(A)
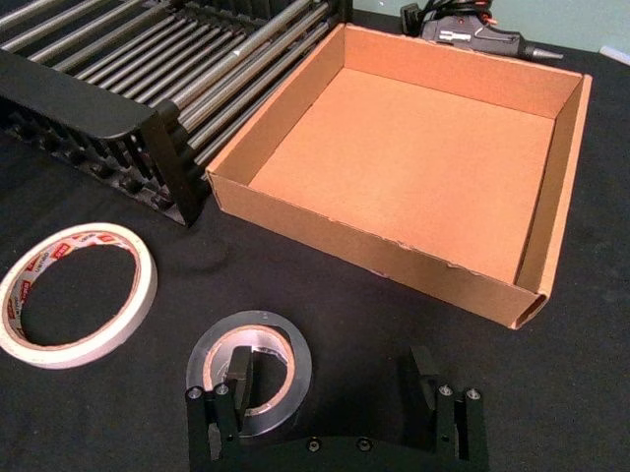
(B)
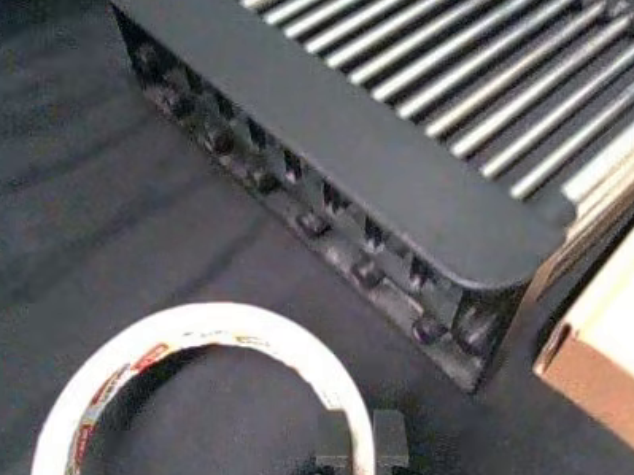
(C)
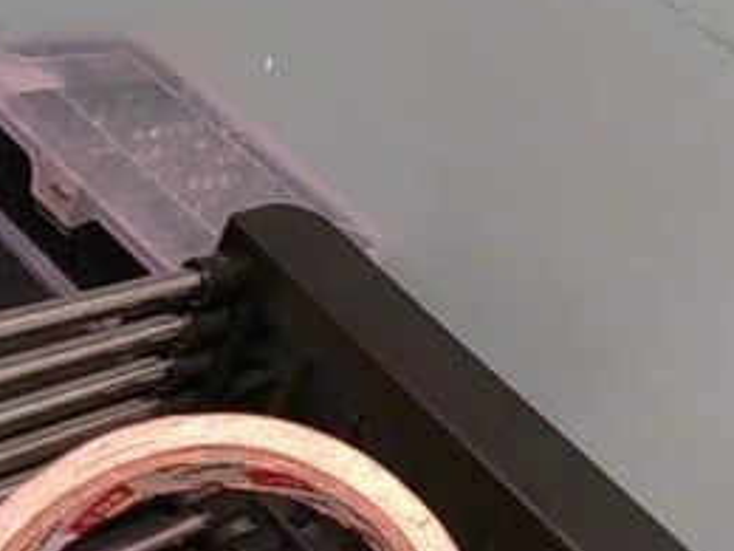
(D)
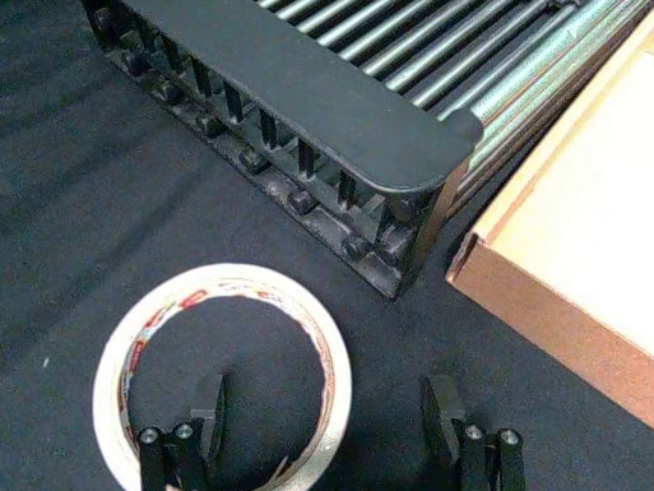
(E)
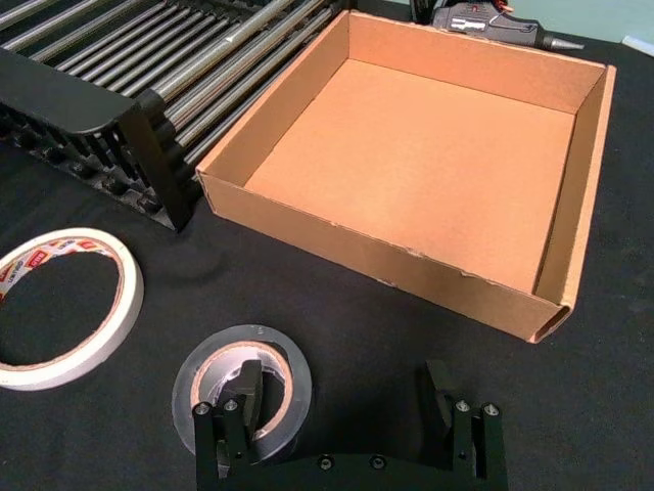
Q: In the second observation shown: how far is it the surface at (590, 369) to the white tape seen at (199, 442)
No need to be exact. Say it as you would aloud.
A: Thirteen centimetres
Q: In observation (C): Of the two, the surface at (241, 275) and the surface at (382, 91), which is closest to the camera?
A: The surface at (241, 275)
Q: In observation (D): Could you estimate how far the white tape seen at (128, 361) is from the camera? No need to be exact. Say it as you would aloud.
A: Nineteen centimetres
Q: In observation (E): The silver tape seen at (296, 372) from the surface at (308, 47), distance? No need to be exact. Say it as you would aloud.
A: Twenty-four centimetres
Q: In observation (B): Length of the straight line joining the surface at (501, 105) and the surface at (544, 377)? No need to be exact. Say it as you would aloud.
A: Fourteen centimetres
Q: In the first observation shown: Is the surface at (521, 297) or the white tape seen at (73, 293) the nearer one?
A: The surface at (521, 297)
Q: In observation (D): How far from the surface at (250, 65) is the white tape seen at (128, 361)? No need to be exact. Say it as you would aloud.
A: Twelve centimetres
